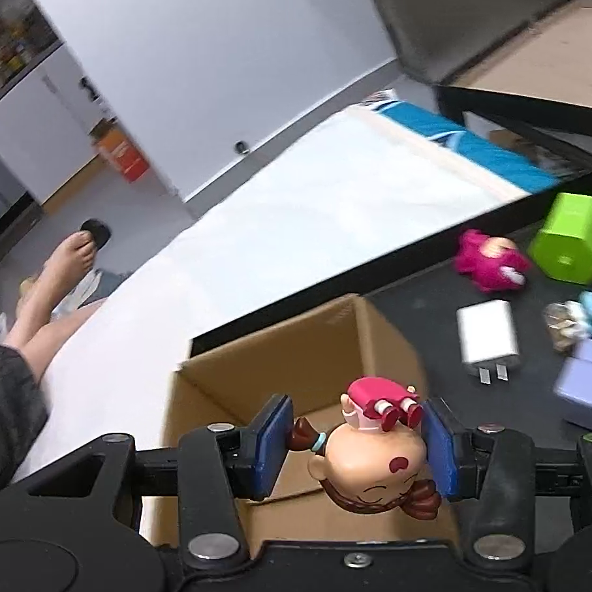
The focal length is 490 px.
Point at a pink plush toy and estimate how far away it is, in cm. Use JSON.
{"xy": [491, 260], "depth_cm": 35.4}
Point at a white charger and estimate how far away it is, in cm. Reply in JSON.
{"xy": [488, 342], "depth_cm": 33.0}
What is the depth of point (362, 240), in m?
0.480
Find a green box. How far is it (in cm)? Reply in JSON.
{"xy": [573, 237], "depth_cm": 31.6}
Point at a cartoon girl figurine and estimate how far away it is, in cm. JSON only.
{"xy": [377, 459], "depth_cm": 12.0}
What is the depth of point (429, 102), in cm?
149.3
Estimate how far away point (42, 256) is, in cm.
203.6
